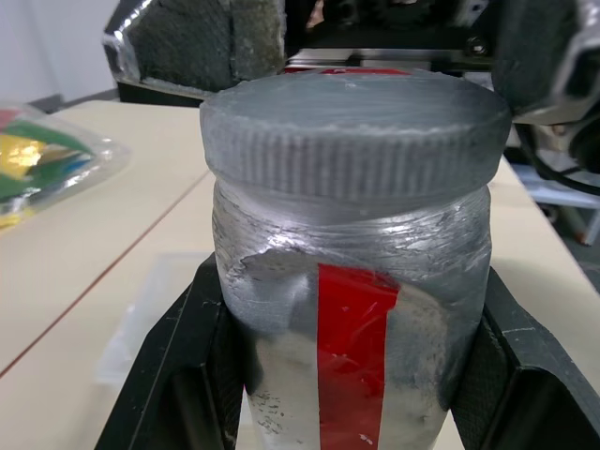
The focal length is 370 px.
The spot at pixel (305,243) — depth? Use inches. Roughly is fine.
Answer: 2 inches
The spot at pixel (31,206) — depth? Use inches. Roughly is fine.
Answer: 13 inches
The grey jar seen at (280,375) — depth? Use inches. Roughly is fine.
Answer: 3 inches
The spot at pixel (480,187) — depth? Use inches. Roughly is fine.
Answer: 2 inches
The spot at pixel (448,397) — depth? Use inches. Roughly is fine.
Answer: 3 inches
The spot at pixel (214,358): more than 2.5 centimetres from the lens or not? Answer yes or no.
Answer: yes
